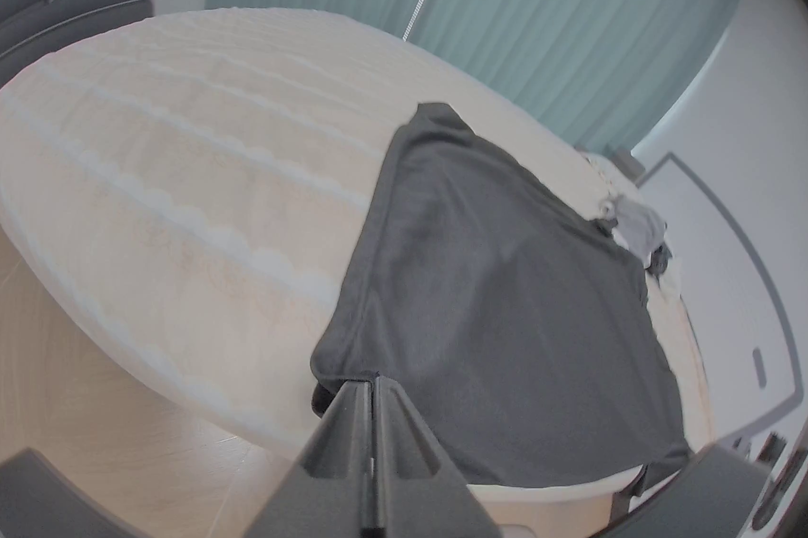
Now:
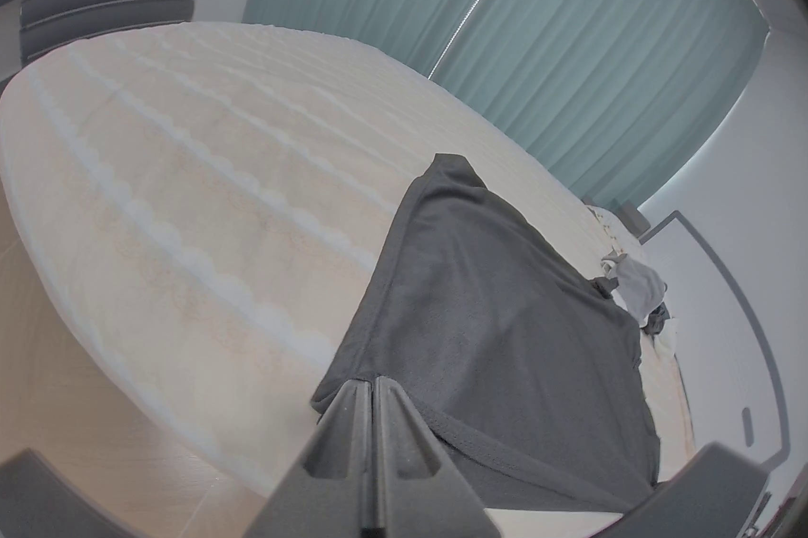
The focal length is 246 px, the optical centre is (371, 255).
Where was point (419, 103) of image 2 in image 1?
[396, 61]
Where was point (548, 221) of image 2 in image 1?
[541, 164]
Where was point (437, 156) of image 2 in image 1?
[420, 105]
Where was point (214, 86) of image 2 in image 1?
[186, 67]
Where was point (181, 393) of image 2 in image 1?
[185, 346]
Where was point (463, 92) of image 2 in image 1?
[441, 51]
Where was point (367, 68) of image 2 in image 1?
[338, 35]
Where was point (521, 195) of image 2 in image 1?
[510, 141]
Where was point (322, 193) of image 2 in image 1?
[307, 145]
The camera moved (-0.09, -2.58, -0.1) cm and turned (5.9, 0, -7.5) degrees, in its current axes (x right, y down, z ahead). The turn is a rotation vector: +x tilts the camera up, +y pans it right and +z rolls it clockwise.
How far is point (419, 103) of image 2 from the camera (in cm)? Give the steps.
Same point in image 1: (396, 61)
Lens distortion: too large to triangulate
Estimated depth ≈ 56.7 cm
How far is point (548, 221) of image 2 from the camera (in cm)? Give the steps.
Same point in image 1: (541, 164)
Lens distortion: too large to triangulate
Estimated depth ≈ 48.3 cm
